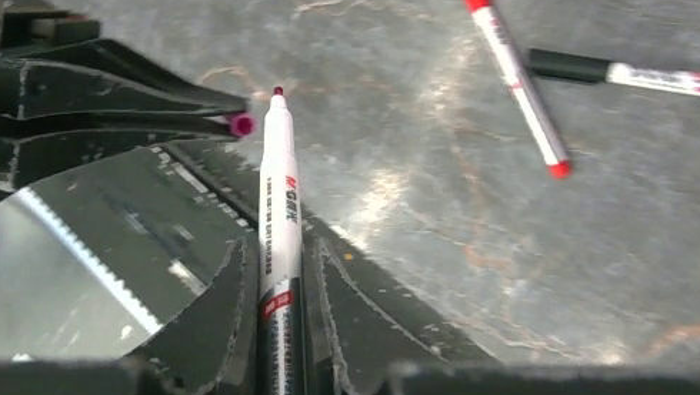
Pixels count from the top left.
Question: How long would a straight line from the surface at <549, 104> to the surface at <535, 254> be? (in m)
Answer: About 0.081 meters apart.

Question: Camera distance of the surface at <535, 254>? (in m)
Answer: That's 0.348 meters.

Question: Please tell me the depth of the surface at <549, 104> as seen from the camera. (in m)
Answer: 0.337 meters from the camera.

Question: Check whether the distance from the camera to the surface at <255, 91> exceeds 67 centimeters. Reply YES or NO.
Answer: NO

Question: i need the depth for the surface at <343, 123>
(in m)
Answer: About 0.393 meters.

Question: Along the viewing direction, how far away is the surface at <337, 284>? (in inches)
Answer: It's roughly 4.4 inches from the lens.

